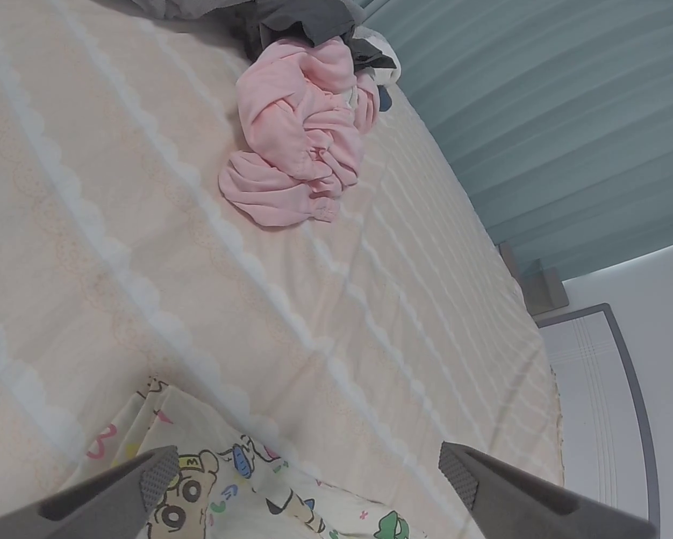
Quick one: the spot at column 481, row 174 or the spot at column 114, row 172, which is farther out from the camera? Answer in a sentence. Of the spot at column 114, row 172 and the spot at column 481, row 174, the camera is farther from the spot at column 481, row 174.
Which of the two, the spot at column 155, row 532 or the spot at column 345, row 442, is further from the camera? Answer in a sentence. As for the spot at column 155, row 532 and the spot at column 345, row 442, the farther away is the spot at column 345, row 442.
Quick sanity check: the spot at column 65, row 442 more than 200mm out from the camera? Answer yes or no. no
